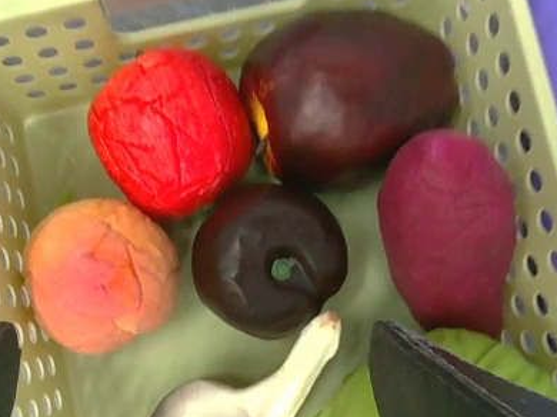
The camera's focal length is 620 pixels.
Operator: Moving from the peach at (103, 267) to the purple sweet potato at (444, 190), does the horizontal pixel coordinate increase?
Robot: yes
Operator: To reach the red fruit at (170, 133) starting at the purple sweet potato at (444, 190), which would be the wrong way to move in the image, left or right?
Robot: right
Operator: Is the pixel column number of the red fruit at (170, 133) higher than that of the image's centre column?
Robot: no
